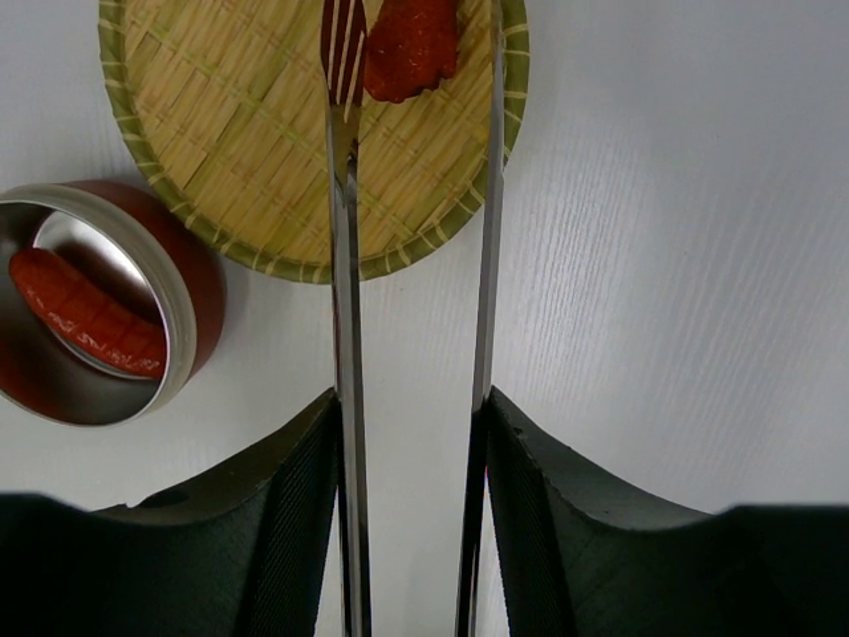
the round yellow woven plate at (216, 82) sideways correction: 87 millimetres to the left
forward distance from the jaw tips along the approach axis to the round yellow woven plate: 146 millimetres
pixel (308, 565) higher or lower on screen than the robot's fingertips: lower
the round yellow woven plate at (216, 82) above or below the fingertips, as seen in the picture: above
